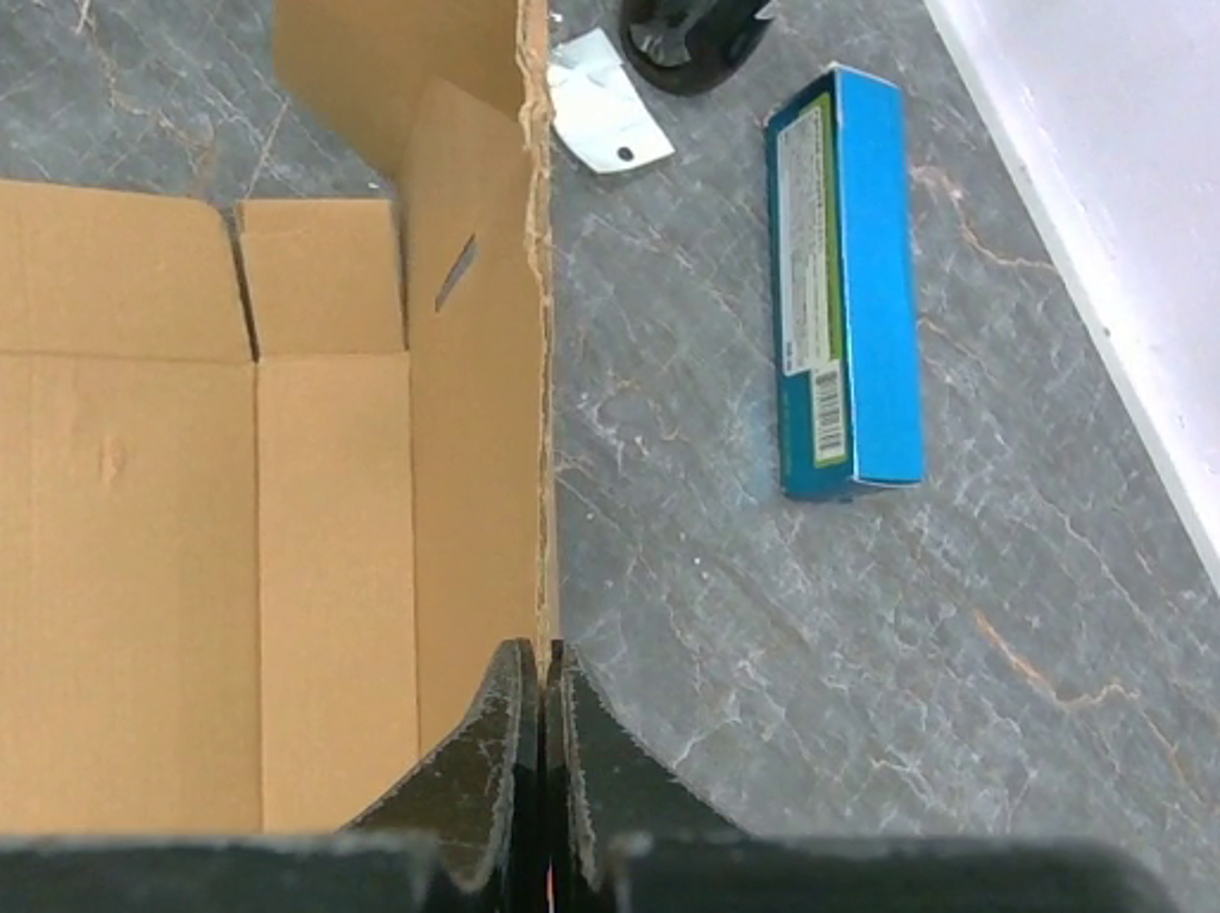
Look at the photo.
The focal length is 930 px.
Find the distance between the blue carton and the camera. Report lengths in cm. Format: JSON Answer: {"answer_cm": 40.7}
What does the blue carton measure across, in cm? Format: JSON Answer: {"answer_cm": 6.1}
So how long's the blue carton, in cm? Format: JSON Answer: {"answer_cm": 19.1}
